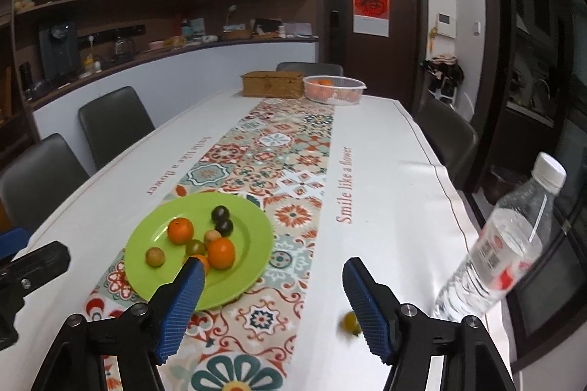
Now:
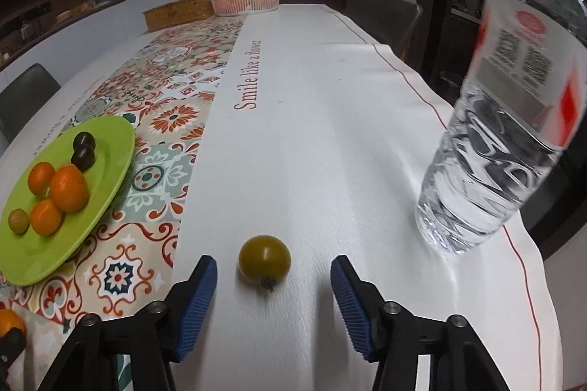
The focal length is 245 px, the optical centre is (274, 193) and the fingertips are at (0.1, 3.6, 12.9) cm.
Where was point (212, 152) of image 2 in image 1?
[324, 252]
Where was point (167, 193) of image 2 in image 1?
[296, 274]
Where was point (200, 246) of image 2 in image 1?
[318, 310]
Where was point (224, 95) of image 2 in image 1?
[328, 205]
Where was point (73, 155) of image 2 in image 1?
[216, 224]
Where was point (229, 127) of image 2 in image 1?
[334, 235]
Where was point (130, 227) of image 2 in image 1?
[270, 290]
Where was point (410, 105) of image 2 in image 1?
[449, 232]
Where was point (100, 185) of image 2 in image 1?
[244, 256]
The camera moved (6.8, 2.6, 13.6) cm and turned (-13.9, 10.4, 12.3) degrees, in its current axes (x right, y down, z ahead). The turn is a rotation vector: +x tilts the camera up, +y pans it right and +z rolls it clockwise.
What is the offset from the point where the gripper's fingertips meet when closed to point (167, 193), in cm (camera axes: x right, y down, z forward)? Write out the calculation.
Same point in image 1: (296, 274)
Lens distortion: too large to triangulate
Depth: about 17.8 cm
Right of the camera: about -8.3 cm
Down from the camera: about 0.0 cm
From the fingertips = (right, down, depth) - fingertips = (-8.3, 0.0, 17.8) - (0.1, 3.6, 12.9) = (-8.4, -3.6, 4.9) cm
Between the fingers? no
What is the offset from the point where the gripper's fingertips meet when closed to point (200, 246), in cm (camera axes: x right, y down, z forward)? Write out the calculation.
Same point in image 1: (318, 310)
Lens distortion: too large to triangulate
Depth: about 14.9 cm
Right of the camera: about -4.7 cm
Down from the camera: about 3.4 cm
From the fingertips = (right, down, depth) - fingertips = (-4.7, 3.4, 14.9) - (0.1, 3.6, 12.9) = (-4.8, -0.2, 2.0) cm
Between the fingers? no
